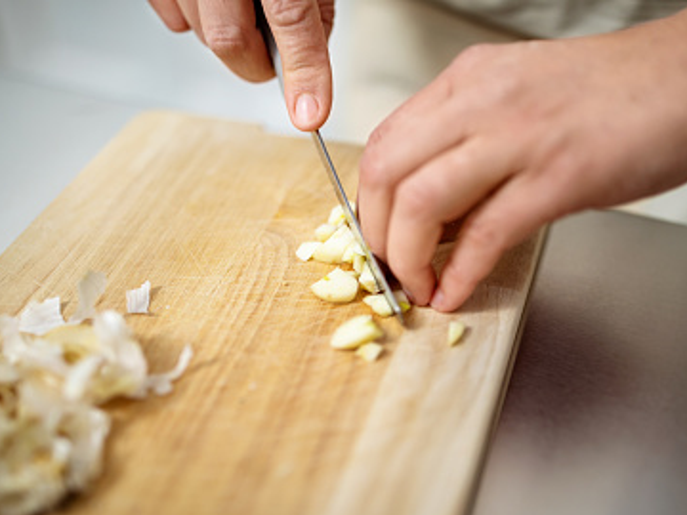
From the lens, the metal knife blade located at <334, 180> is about 31 cm away.
